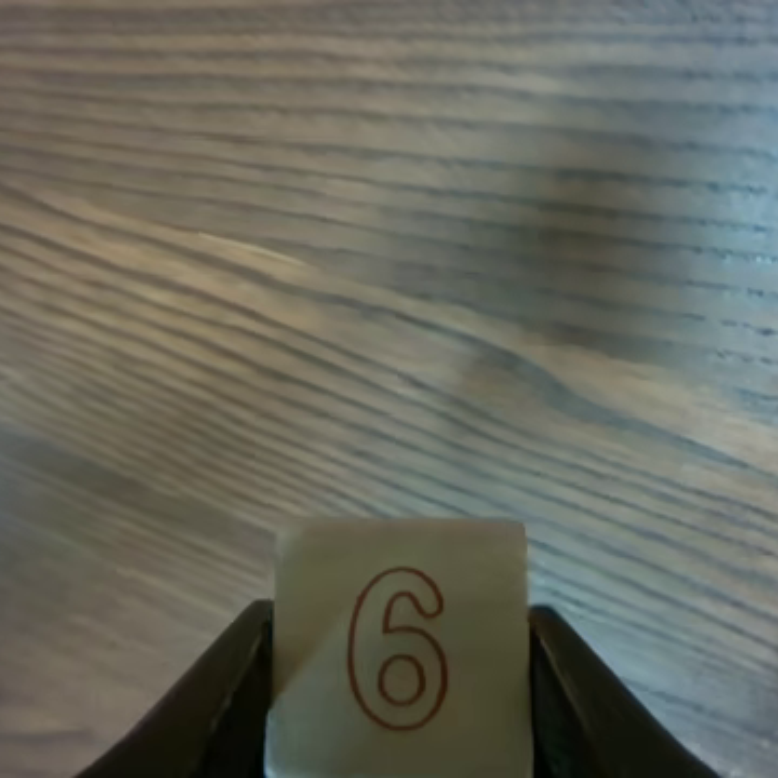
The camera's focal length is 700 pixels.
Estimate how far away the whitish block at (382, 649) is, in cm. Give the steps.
Actual size ≈ 3.0 cm
Endpoints: (275, 649), (528, 649)
Size in pixels = 528 − 275 = 253 px
Depth = focal length × actual size ÷ size in pixels = 700 × 3.0 ÷ 253 = 8.3 cm
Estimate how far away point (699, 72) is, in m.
0.14
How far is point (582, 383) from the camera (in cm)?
15.8
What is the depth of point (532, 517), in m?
0.17
